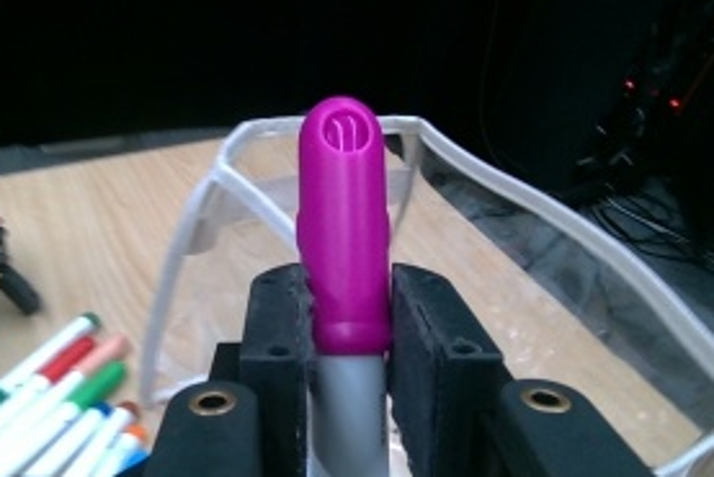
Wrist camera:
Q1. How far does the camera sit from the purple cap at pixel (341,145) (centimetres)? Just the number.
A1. 11.7

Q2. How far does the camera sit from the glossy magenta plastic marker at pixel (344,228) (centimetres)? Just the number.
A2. 10.3

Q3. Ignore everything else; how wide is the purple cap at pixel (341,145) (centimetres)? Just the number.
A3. 1.8

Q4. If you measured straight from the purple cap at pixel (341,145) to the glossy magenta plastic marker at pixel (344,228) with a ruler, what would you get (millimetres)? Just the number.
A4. 23

